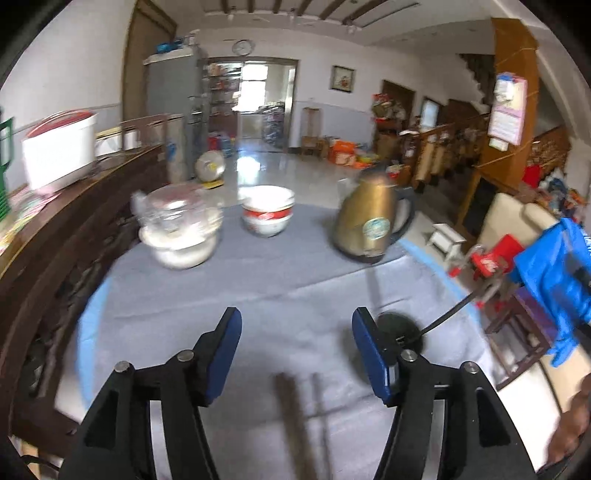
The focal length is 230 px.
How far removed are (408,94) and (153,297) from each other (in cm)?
579.0

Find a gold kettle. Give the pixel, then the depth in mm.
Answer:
[372,229], 489 mm

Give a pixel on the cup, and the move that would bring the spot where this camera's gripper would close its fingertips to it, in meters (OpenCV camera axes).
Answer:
(267, 223), offset (-0.065, -0.108, 0.409)

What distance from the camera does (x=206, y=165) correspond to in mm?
2239

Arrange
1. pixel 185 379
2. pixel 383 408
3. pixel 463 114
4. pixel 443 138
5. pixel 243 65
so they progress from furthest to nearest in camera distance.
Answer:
1. pixel 463 114
2. pixel 243 65
3. pixel 443 138
4. pixel 383 408
5. pixel 185 379

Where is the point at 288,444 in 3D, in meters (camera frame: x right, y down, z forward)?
(-0.009, 0.244, 0.213)

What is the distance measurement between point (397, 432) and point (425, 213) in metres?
3.010

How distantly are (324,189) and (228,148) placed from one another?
211.3 cm

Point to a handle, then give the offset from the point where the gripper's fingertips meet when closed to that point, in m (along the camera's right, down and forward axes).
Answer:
[453,312], offset (0.195, 0.038, 0.094)

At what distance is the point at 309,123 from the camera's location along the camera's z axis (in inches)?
157.59

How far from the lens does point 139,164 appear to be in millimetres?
552

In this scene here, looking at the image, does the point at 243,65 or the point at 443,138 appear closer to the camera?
the point at 443,138

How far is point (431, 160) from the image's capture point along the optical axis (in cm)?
266.3

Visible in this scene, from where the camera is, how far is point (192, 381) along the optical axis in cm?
6.6

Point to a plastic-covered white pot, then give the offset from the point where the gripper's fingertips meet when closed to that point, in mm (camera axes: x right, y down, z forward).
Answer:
(178, 232), offset (-224, -75, 263)

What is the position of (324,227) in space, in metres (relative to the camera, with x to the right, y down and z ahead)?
(0.088, -0.079, 0.674)

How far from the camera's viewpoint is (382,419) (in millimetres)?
244

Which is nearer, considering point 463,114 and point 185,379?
point 185,379

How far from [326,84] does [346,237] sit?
4516 mm

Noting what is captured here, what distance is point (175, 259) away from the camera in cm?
42.2

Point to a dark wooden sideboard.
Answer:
(73,237)

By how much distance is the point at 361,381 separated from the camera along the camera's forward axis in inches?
11.75
